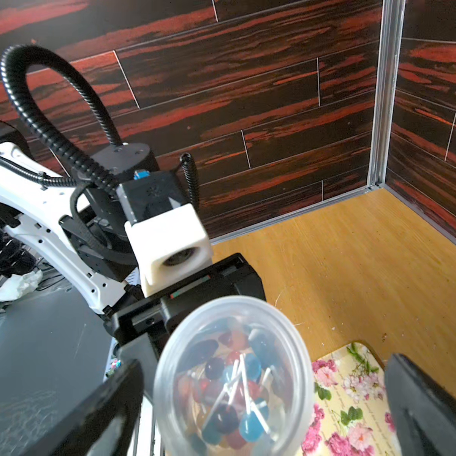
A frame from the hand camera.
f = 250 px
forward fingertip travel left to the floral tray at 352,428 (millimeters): 158
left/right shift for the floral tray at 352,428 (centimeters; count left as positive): -13.9
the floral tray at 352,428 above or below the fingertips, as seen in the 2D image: below
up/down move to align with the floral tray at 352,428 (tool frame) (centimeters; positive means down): 34.4
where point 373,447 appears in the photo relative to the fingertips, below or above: below
